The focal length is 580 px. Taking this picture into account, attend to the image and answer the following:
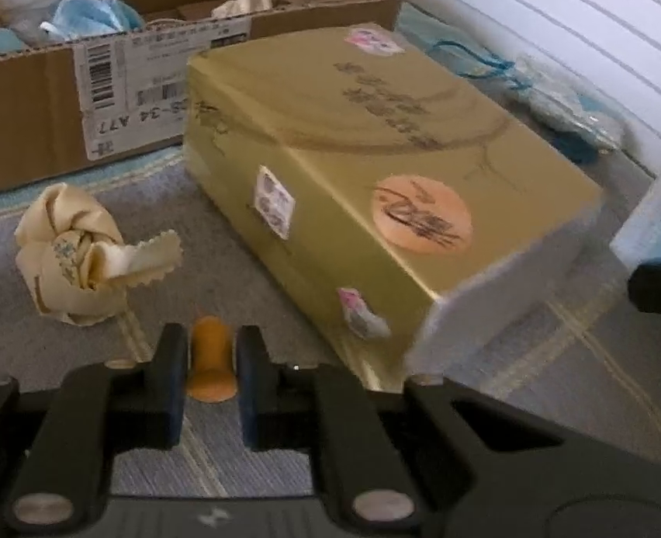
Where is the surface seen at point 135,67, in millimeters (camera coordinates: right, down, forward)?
(-74, -78, 204)

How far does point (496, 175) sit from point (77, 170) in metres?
0.170

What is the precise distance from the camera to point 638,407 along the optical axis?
202 mm

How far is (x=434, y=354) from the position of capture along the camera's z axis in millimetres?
168

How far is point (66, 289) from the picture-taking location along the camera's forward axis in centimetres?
16.2

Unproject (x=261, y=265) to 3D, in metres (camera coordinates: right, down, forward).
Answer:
(-0.026, -0.001, 0.213)

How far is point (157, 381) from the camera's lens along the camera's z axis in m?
0.099

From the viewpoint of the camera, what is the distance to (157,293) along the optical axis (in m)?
0.197

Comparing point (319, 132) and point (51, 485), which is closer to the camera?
point (51, 485)

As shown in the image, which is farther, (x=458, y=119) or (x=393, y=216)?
(x=458, y=119)

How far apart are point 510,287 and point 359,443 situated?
11.1 cm

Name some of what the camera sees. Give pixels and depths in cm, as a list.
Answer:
- cardboard box [34,114]: 19.2 cm

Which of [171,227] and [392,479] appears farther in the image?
[171,227]

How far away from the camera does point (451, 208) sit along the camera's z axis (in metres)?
0.163

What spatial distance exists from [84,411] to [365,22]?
21.6 cm

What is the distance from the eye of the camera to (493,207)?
168 millimetres

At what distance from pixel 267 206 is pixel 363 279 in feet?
0.158

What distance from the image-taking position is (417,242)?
0.153m
